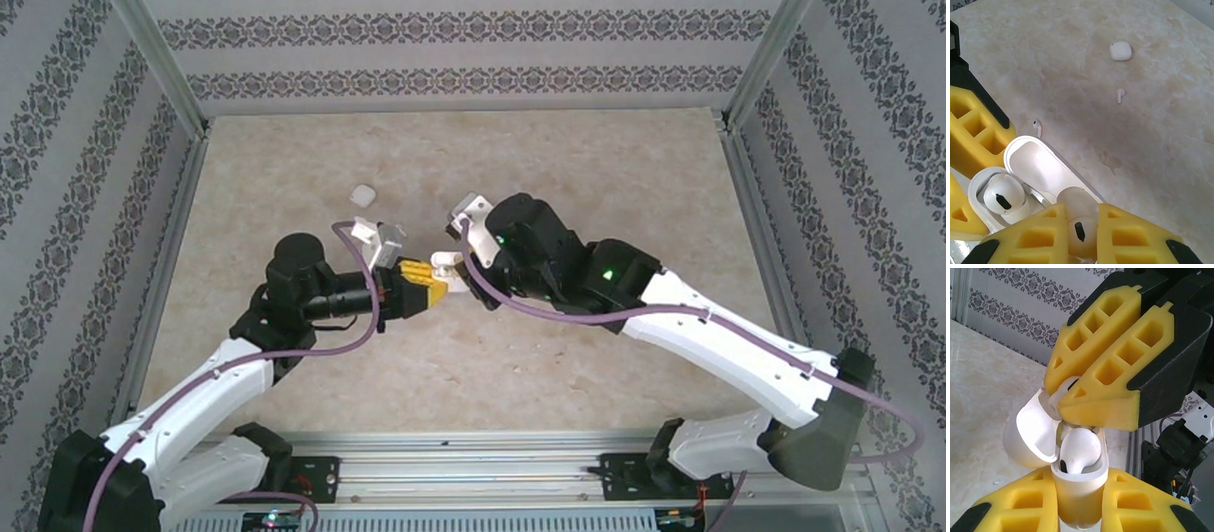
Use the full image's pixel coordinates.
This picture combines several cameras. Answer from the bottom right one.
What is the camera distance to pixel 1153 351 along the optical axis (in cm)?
8.5

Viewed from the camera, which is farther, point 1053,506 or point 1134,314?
point 1134,314

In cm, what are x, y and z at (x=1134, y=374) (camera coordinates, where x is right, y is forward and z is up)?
(2.1, 8.6, 1.0)

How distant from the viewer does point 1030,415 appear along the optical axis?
8.4cm

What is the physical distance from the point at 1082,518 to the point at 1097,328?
88mm

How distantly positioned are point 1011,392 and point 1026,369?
0.14m

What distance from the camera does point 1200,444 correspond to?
0.40 metres

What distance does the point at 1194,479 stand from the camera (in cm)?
55.4

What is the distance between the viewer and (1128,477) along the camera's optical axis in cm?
8.0

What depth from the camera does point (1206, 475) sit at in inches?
23.14

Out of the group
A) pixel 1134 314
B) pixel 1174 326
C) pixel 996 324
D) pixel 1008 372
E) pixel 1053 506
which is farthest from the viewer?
pixel 996 324

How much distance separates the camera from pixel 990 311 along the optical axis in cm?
75.9

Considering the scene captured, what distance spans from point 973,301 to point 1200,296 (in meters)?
0.86

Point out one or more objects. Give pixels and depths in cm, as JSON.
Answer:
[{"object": "held earbud", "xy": [1064, 387], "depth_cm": 10.6}, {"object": "lid", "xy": [1028, 436], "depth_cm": 7.3}, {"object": "seated earbud", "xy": [1081, 452], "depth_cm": 7.6}, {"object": "open charging case", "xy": [1076, 491], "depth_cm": 7.3}]

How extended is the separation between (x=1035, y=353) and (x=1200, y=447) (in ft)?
1.99

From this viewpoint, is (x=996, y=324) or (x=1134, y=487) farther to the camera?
(x=996, y=324)

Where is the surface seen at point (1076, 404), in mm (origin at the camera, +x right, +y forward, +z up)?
(-3, 96, -2)

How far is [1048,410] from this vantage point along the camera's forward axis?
9.8 cm
